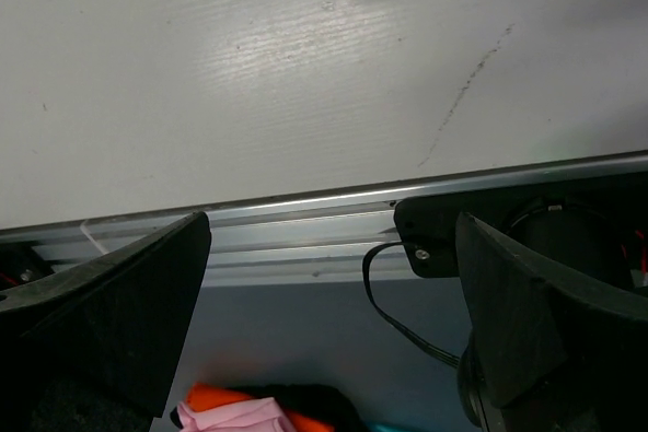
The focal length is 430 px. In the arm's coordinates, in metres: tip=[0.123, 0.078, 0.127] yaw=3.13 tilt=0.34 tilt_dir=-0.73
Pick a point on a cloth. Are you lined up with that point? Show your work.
Cloth: pixel (261, 416)
Spot straight below the gripper: (393, 76)
Gap right in the picture ≈ -0.119 m
Gap up in the picture ≈ -0.409 m
Picture right, in the arm's axes = (cos(yaw), sin(yaw)) = (cos(3.13), sin(3.13)) = (-1.000, 0.012)
Picture up, in the arm's axes = (-sin(yaw), cos(yaw)) = (-0.012, -1.000)
Move = gap right × picture right + gap up × picture up = -0.119 × (-1.000, 0.012) + (-0.409) × (-0.012, -1.000) = (0.124, 0.408) m
Target = tip + move = (0.123, 0.078) + (0.124, 0.408) = (0.247, 0.486) m
Distance to move = √(0.124² + 0.408²) = 0.426 m
Lined up (within 0.02 m)? 0.426 ≥ 0.02, so no
